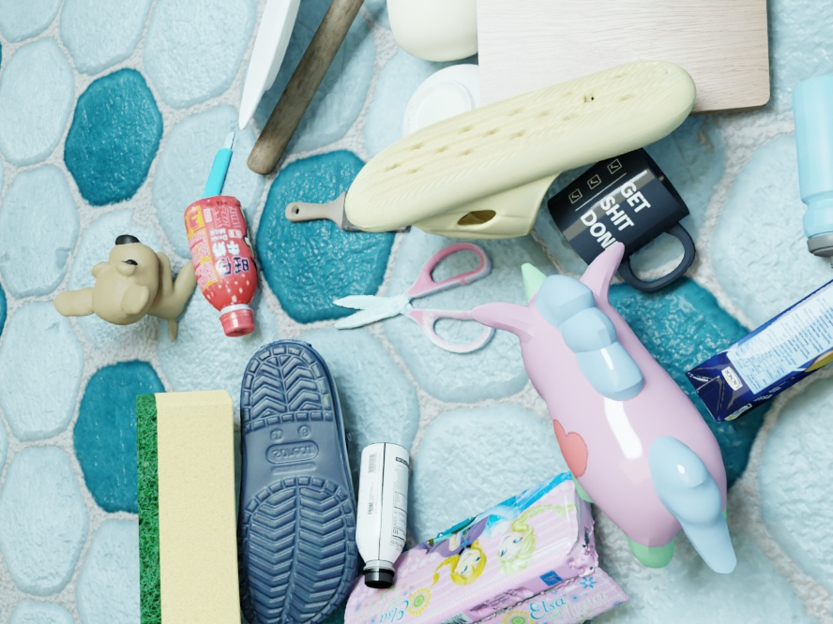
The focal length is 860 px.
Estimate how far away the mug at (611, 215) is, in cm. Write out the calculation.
Edge pixels: (586, 170), (673, 282)
Real size ≈ 10.6 cm
Size in pixels = √((673 - 586)² + (282 - 170)²) = 142 px
Depth = focal length × real size / size in pixels = 860 × 10.6 / 142 = 64.2 cm
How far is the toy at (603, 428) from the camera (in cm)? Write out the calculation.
Edge pixels: (584, 272), (730, 572)
Real size ≈ 22.4 cm
Size in pixels = √((730 - 584)² + (572 - 272)²) = 334 px
Depth = focal length × real size / size in pixels = 860 × 22.4 / 334 = 57.7 cm
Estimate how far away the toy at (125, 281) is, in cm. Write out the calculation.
Edge pixels: (54, 300), (178, 328)
Real size ≈ 13.0 cm
Size in pixels = √((178 - 54)² + (328 - 300)²) = 127 px
Depth = focal length × real size / size in pixels = 860 × 13.0 / 127 = 88.0 cm
